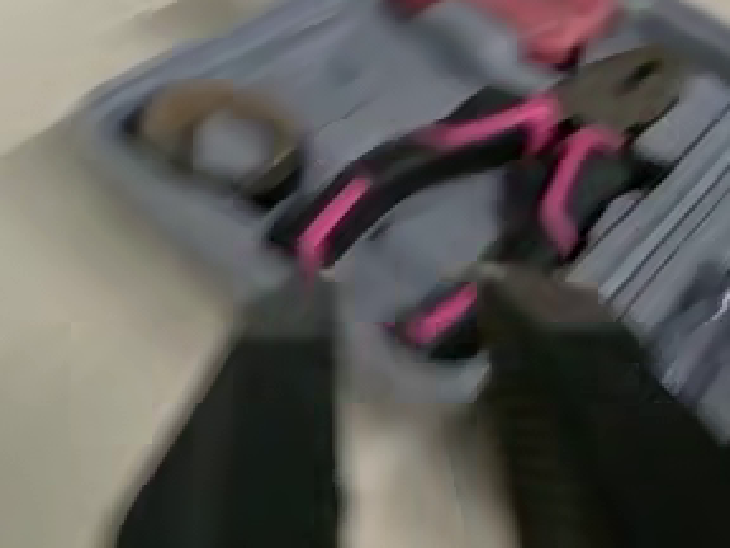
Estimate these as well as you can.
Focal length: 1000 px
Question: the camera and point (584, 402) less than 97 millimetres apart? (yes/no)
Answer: Yes

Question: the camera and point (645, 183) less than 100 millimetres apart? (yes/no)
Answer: No

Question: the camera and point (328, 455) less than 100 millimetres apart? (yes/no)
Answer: Yes

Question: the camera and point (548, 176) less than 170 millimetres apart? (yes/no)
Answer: No

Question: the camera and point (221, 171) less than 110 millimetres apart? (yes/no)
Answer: No

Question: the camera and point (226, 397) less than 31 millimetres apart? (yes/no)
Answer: No

